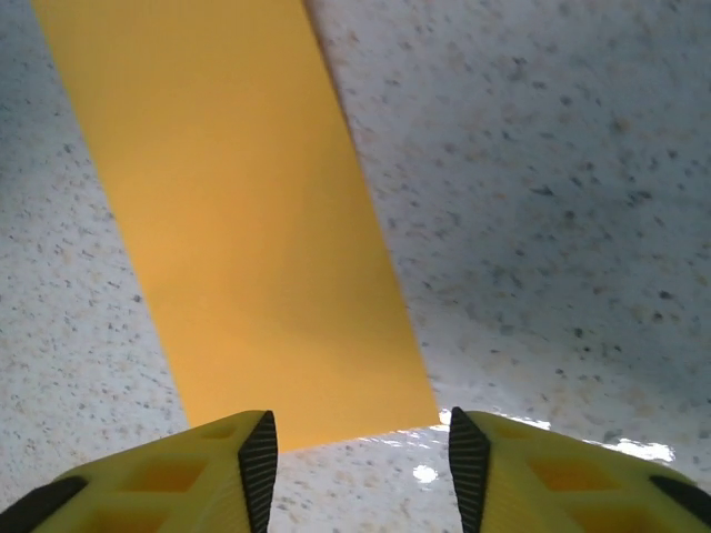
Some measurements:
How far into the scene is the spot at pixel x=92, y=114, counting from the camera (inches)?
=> 7.1 in
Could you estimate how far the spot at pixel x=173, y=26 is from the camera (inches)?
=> 6.2 in
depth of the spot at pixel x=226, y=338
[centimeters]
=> 16.3 cm
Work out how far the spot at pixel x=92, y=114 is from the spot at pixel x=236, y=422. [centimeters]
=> 16.2 cm
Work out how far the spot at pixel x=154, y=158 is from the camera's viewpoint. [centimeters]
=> 16.8 cm
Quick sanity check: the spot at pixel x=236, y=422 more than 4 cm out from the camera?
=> Yep
